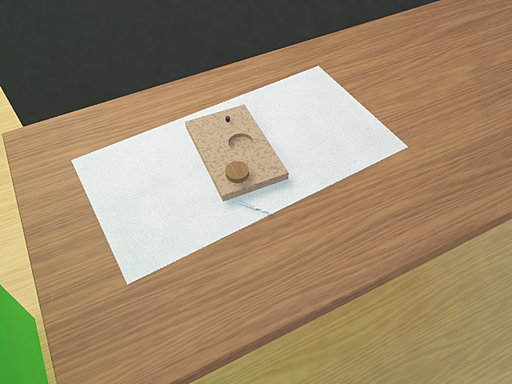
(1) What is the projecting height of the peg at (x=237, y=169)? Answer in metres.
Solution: 0.010 m
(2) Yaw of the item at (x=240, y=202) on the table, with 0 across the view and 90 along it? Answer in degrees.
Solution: 23°
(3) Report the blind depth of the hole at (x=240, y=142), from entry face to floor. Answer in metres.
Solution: 0.008 m
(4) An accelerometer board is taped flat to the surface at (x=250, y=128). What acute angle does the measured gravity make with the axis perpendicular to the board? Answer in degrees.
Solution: 0°
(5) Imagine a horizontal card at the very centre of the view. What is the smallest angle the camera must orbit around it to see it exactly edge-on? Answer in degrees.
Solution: 52°
